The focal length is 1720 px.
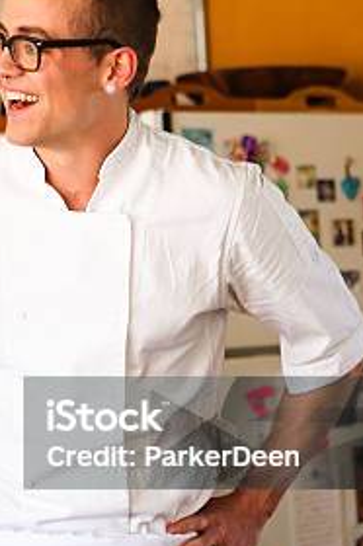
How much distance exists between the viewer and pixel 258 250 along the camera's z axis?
8.29 feet

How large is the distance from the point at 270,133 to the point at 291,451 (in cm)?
171

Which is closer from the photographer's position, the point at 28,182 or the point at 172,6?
the point at 28,182

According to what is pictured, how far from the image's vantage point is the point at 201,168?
8.34 ft

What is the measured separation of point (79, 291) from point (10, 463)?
264mm

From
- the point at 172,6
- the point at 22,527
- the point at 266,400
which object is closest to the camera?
the point at 22,527

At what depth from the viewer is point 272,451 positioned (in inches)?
104

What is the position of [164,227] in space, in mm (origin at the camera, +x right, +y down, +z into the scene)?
(-24, -67, 2512)

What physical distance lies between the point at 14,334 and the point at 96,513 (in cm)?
29

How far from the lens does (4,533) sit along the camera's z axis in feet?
8.08

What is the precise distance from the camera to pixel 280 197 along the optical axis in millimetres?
2576

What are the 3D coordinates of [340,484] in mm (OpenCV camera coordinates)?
(395, 526, 4305)

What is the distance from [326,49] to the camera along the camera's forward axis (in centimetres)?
475

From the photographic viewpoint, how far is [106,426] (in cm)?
245

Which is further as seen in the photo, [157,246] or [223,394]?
[223,394]

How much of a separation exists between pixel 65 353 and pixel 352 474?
2.00 meters

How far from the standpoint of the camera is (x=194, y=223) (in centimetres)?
252

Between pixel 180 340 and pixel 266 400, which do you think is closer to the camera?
pixel 180 340

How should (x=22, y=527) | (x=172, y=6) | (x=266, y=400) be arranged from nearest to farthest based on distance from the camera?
1. (x=22, y=527)
2. (x=266, y=400)
3. (x=172, y=6)

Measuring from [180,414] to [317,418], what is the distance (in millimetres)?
249

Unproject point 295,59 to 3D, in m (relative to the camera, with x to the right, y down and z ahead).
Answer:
(0.32, -0.60, 4.83)

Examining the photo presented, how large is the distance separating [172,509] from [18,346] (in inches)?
12.7

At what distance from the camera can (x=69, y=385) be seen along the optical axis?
2459 mm
